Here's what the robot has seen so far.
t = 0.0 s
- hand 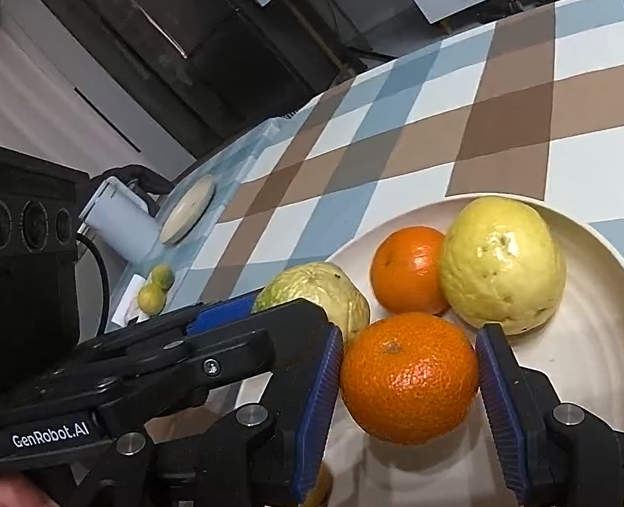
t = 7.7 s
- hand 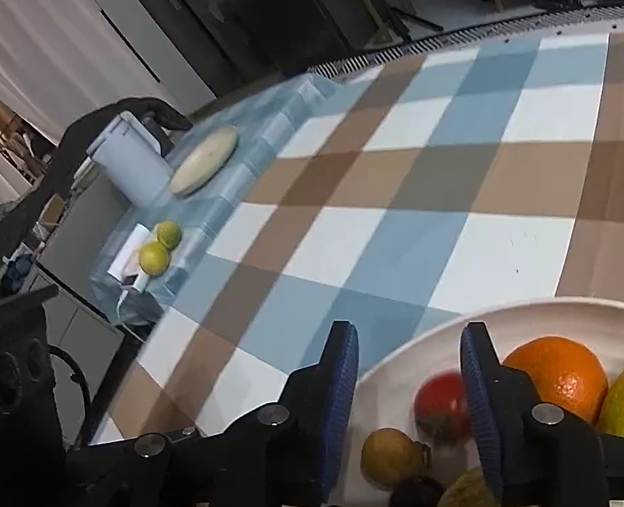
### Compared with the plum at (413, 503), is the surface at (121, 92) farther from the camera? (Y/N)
Y

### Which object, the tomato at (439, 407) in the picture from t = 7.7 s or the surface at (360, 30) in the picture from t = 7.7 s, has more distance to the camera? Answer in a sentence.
Between the surface at (360, 30) in the picture from t = 7.7 s and the tomato at (439, 407) in the picture from t = 7.7 s, the one that lies farther from the camera is the surface at (360, 30) in the picture from t = 7.7 s.

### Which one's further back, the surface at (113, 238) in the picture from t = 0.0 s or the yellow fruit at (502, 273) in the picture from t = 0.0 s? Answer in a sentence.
Comparing how far the surface at (113, 238) in the picture from t = 0.0 s and the yellow fruit at (502, 273) in the picture from t = 0.0 s are from the camera, the farther is the surface at (113, 238) in the picture from t = 0.0 s.

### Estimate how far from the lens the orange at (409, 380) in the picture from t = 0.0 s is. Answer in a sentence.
Along the camera's viewing axis, the orange at (409, 380) in the picture from t = 0.0 s is 0.107m out.

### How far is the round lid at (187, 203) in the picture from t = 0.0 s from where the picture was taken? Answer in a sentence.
The z-distance from the camera to the round lid at (187, 203) in the picture from t = 0.0 s is 0.996m.

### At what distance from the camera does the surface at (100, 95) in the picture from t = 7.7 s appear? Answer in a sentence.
Measured from the camera, the surface at (100, 95) in the picture from t = 7.7 s is 2.877m away.

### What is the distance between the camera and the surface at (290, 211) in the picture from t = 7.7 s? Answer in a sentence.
The image puts the surface at (290, 211) in the picture from t = 7.7 s at a depth of 0.366m.

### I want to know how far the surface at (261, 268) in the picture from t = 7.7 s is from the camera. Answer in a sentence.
By my estimate, the surface at (261, 268) in the picture from t = 7.7 s is 0.339m from the camera.

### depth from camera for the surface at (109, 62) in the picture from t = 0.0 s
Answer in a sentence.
Along the camera's viewing axis, the surface at (109, 62) in the picture from t = 0.0 s is 2.504m out.

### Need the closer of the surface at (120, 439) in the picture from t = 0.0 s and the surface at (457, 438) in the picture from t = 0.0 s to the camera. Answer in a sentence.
Looking at the surface at (120, 439) in the picture from t = 0.0 s and the surface at (457, 438) in the picture from t = 0.0 s, the camera sits closer to the surface at (120, 439) in the picture from t = 0.0 s.

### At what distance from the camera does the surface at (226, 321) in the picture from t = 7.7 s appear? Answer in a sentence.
The surface at (226, 321) in the picture from t = 7.7 s has a depth from the camera of 0.326m.

